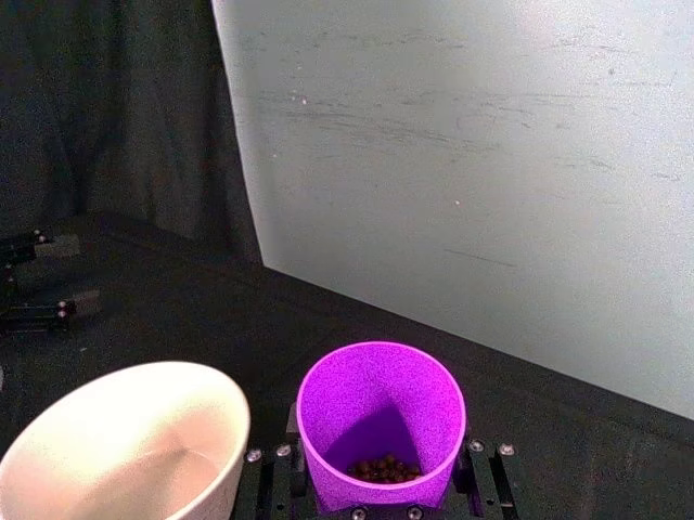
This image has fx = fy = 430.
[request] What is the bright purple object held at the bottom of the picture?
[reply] It is a cup.
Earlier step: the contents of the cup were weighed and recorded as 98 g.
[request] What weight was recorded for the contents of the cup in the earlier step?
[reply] The recorded weight was 98 g.
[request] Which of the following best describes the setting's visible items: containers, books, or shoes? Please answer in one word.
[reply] Containers
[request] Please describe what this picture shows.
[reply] A robotic gripper holds a purple cup containing small brown pieces beside a pale, wide-mouthed container on a black surface, with a grey panel and dark fabric behind.
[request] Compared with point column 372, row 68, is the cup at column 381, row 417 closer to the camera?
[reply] Yes.
